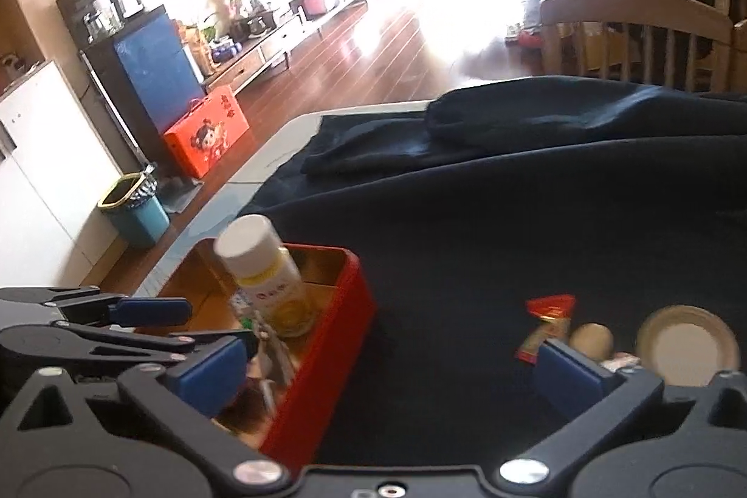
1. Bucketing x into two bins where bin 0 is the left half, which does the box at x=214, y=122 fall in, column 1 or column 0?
column 0
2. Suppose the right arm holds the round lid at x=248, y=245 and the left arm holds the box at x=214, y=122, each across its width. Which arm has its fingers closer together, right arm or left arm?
right arm
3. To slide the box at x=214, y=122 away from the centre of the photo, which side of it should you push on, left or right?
right
